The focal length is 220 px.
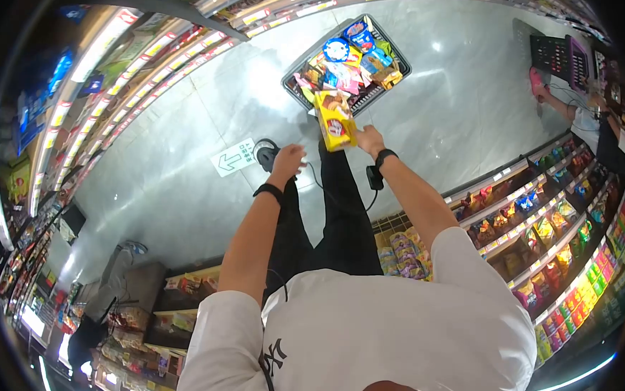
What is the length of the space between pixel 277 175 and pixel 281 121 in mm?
730

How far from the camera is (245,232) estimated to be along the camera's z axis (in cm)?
35.6

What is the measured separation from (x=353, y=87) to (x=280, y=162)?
51.6 cm

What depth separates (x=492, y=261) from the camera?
0.961 m

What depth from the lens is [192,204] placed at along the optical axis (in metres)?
1.405

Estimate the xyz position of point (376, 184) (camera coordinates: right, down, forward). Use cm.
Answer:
(16.1, -2.7, 53.2)

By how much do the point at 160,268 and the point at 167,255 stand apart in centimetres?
19.5

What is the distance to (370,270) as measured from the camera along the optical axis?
57.4cm

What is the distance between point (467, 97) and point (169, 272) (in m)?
2.847

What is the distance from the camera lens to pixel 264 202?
414 mm

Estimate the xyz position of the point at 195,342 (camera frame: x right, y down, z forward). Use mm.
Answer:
(-160, 196, 215)

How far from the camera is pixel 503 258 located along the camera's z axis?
96.4 cm

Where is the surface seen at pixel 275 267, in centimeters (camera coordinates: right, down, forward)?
(-10.9, 21.2, 61.6)

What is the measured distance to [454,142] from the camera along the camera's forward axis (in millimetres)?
1175

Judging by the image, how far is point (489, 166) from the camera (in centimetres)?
130.1

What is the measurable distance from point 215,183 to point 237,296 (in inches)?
47.26

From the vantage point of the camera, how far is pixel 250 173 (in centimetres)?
133.7

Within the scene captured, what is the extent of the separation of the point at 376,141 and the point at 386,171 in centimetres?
11.2
